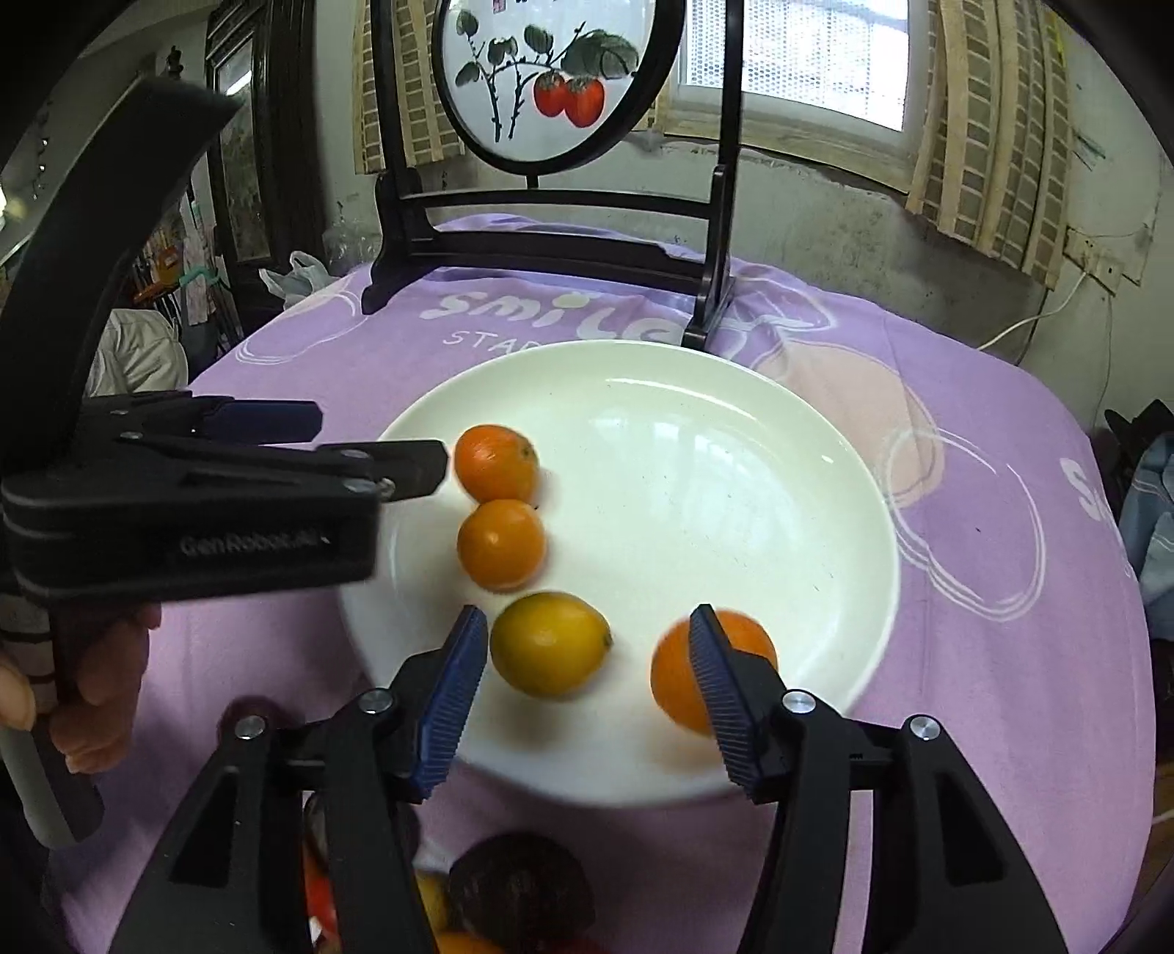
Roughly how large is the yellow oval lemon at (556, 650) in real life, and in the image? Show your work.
Physical span ≈ 3.7 cm
Edge pixels: (510, 604), (588, 682)
Span in pixels = √((588 − 510)² + (682 − 604)²) = 110 px
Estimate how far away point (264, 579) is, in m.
0.072
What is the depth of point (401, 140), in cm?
32.8
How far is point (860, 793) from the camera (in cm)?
12.6
